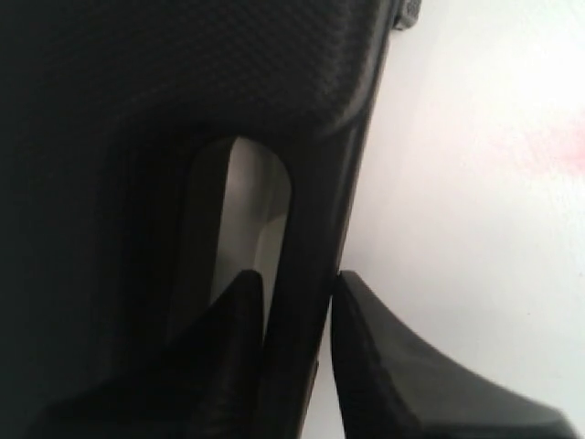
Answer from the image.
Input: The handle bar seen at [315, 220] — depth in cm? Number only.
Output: 10.3
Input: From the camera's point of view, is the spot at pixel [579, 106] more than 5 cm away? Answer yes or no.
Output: Yes
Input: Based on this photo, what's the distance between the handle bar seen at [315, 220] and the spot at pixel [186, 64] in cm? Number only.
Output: 4.3
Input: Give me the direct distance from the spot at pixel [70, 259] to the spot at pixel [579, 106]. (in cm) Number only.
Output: 13.4
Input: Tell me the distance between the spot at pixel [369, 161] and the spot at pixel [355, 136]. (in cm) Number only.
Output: 4.4
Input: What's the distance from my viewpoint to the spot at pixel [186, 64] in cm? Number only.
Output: 8.5
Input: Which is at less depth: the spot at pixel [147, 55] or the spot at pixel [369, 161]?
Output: spot at pixel [147, 55]
